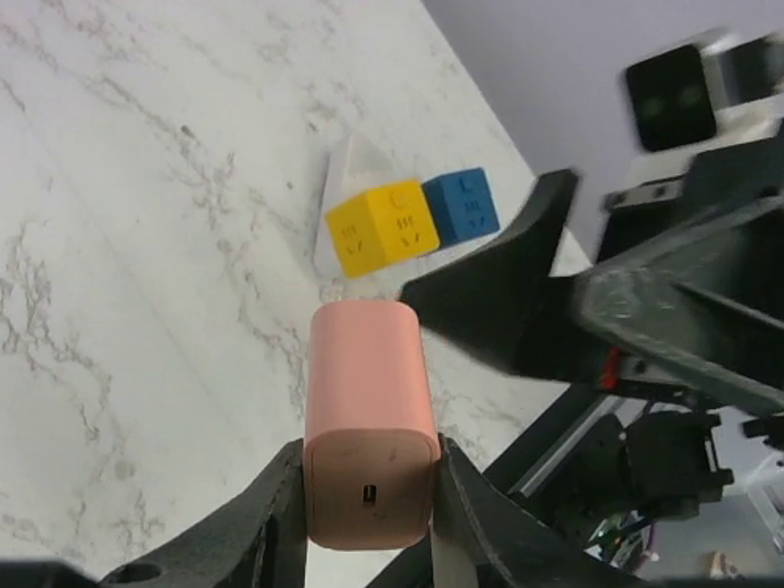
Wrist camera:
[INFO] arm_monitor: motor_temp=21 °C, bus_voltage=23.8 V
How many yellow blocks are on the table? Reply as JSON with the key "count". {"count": 1}
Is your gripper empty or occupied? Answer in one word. Occupied
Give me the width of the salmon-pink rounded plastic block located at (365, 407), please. about 26 millimetres
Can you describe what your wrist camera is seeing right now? I'm looking down at a pale, marble-patterned tabletop while a smooth, rounded pinkish object sits between my dark gripper fingers. Further along the table there is a small group of white, yellow and blue pieces. Dark robotic hardware fills much of the right side, with some cables lower down.
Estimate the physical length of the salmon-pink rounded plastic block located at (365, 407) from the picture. about 59 millimetres
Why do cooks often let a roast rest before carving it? Resting a roast lets its juices settle so that less liquid runs out when it is carved.
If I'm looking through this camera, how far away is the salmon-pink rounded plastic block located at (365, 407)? about 126 millimetres
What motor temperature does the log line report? The log line reports a motor temperature of 21 °C.
